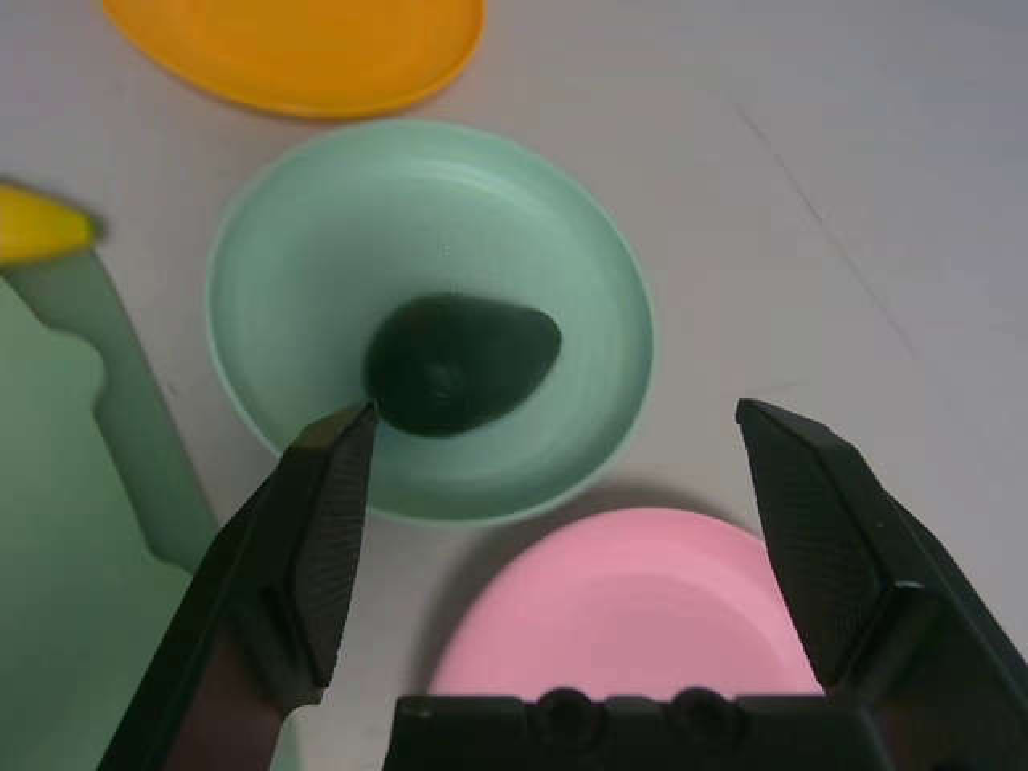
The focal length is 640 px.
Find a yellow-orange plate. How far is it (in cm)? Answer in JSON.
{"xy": [294, 57], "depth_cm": 31.5}
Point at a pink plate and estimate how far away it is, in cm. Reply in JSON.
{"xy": [654, 603], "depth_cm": 25.6}
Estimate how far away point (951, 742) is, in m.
0.071
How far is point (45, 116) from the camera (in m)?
0.271
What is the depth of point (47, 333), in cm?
23.5
